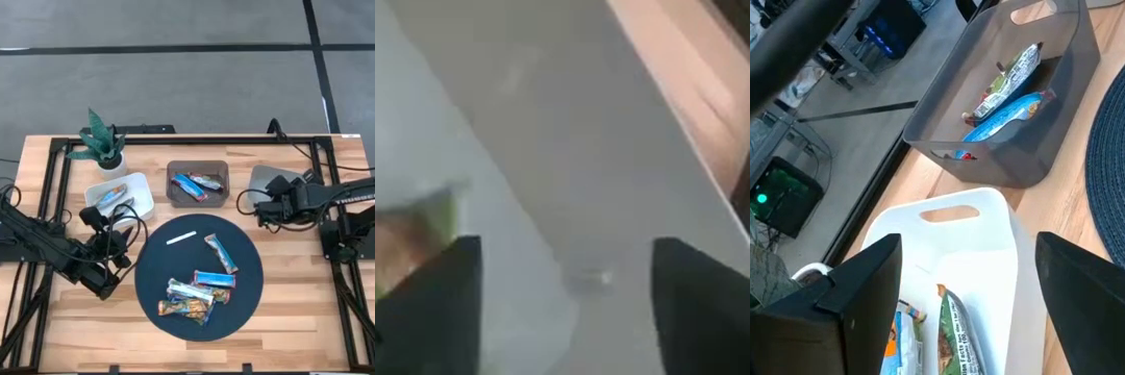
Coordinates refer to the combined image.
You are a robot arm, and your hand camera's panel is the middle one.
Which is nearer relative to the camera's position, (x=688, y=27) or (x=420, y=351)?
(x=420, y=351)

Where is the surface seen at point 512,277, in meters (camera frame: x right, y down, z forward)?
(-0.018, 0.031, 0.225)

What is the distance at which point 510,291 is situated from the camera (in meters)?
0.23

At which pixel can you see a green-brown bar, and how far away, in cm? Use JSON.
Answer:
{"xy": [390, 245], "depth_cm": 20.5}

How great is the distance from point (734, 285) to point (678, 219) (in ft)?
0.38

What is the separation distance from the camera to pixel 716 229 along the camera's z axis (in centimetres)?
19.5

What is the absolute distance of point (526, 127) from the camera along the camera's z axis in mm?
214

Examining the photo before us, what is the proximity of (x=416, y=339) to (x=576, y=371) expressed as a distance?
0.15 metres

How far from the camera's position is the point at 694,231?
19.8 centimetres

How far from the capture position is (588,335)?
0.23m

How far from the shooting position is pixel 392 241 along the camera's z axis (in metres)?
0.20

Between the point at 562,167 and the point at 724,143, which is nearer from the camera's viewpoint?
the point at 562,167

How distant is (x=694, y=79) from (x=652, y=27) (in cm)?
3.4

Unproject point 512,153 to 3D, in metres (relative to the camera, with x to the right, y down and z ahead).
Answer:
(-0.018, -0.012, 0.224)

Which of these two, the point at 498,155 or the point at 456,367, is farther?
the point at 498,155

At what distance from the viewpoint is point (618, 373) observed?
8.18 inches

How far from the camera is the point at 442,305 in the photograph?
0.257 feet
